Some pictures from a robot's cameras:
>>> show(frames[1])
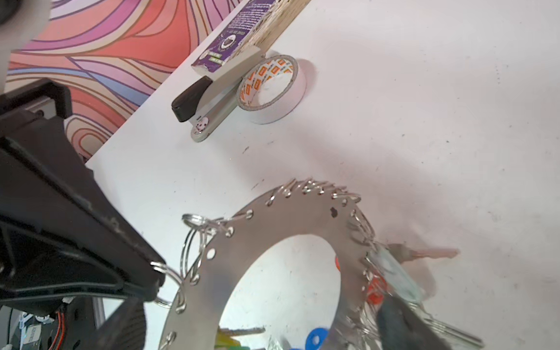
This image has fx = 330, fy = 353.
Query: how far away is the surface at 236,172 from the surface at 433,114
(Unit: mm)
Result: 212 mm
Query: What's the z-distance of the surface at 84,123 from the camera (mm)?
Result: 619 mm
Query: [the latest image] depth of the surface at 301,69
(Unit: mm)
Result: 420 mm
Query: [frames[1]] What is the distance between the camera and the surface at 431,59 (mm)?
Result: 328 mm
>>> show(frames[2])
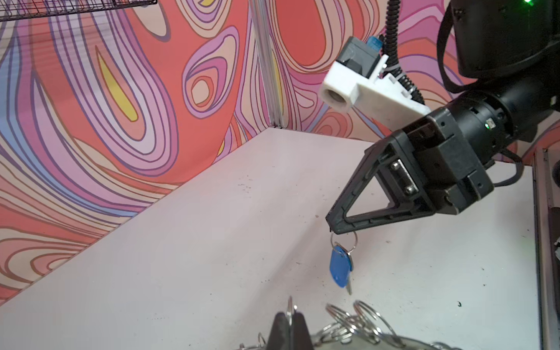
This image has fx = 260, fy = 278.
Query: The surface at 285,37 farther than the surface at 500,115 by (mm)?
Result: 608 mm
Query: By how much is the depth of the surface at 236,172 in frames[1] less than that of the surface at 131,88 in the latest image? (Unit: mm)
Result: 219 mm
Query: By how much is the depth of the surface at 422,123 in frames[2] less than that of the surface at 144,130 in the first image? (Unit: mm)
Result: 358 mm
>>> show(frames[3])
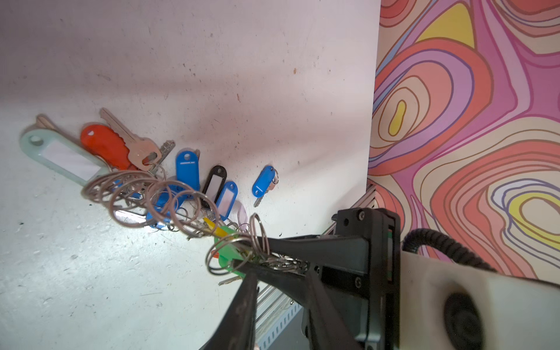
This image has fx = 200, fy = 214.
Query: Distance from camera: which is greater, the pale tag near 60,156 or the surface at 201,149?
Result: The surface at 201,149
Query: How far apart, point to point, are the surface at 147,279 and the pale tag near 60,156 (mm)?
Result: 130 mm
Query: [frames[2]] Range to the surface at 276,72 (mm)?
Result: 893 mm
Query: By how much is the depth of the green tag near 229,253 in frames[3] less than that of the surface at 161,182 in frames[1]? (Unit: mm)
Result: 318 mm
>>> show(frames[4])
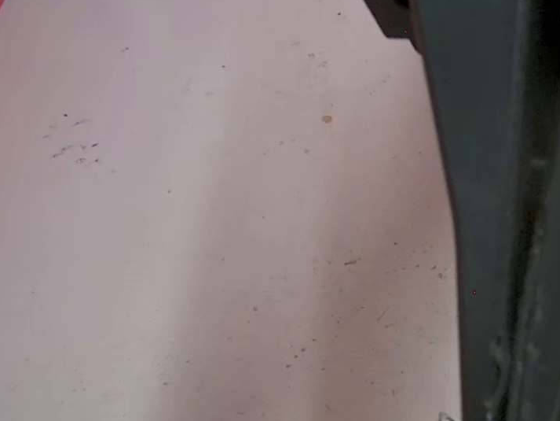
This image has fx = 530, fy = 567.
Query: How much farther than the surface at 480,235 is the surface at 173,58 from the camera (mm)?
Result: 432 mm
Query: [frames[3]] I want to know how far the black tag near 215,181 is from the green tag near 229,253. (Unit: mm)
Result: 118 mm
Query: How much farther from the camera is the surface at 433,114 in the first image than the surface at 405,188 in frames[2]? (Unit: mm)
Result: 96 mm
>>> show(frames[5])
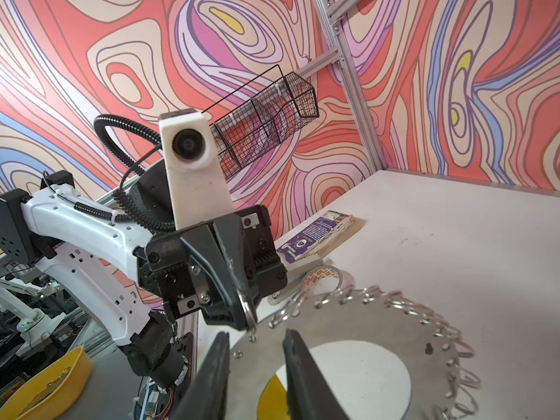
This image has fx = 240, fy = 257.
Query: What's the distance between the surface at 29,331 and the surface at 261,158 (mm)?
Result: 1257 mm
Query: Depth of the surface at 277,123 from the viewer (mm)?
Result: 691 mm
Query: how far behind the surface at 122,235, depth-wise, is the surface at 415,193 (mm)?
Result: 352 mm
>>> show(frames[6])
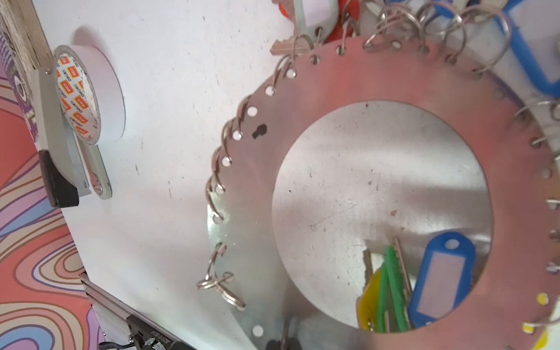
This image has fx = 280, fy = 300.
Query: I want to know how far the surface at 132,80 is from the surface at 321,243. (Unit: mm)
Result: 219 mm
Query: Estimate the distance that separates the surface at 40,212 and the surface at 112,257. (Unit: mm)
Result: 229 mm
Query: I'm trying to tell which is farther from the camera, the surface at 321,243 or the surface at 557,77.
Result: The surface at 321,243
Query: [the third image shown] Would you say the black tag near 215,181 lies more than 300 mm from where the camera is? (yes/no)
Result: No
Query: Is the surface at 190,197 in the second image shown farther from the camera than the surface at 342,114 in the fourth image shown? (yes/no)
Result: Yes
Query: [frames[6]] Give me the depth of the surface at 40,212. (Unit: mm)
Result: 525 mm
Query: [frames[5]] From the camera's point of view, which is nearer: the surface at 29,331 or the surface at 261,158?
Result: The surface at 261,158
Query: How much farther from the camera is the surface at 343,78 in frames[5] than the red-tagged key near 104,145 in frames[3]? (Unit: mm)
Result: 605 mm
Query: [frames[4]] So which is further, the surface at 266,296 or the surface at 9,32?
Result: The surface at 9,32
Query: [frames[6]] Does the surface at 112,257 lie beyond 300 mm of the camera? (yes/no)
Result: Yes
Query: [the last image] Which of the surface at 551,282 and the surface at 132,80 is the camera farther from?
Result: The surface at 132,80
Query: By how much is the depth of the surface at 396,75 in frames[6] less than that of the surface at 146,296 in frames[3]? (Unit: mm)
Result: 89 mm
